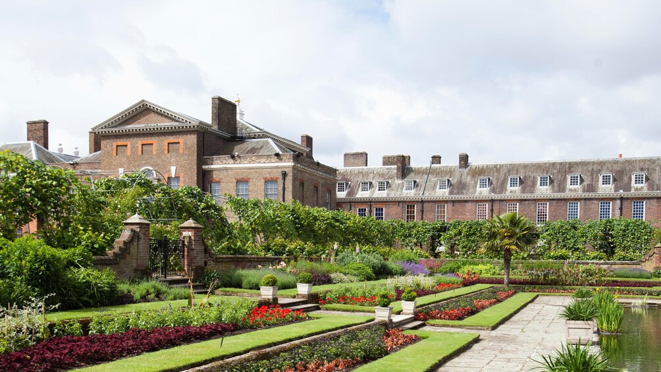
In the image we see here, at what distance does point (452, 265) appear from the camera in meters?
33.6

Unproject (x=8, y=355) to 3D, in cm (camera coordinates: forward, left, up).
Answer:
(776, 416, -219)

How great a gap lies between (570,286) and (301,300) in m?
14.9

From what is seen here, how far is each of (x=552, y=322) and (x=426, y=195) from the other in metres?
35.6

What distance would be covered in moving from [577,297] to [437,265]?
60.1 ft

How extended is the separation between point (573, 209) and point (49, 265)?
4208cm

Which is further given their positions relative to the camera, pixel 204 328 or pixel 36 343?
pixel 204 328

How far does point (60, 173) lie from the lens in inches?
639

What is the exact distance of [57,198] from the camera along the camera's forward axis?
15.9 meters

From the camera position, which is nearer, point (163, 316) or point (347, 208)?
point (163, 316)

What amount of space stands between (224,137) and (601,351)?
32781 millimetres

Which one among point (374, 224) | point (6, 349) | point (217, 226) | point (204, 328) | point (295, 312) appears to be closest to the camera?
point (6, 349)

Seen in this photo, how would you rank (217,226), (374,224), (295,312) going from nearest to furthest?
(295,312) < (217,226) < (374,224)

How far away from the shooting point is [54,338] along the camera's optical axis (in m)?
9.08

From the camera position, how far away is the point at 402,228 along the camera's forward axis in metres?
45.2

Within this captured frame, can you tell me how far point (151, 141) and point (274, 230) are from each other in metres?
14.1

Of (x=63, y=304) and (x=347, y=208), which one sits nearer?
(x=63, y=304)

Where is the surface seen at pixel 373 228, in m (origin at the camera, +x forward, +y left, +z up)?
(40.06, -2.88, -2.81)

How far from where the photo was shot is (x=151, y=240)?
17.8m

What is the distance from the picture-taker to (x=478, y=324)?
1430 cm

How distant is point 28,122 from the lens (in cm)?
4678

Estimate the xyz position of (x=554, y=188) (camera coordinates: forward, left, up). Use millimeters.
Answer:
(47500, -17727, -208)

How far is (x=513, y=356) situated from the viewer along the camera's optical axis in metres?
10.8
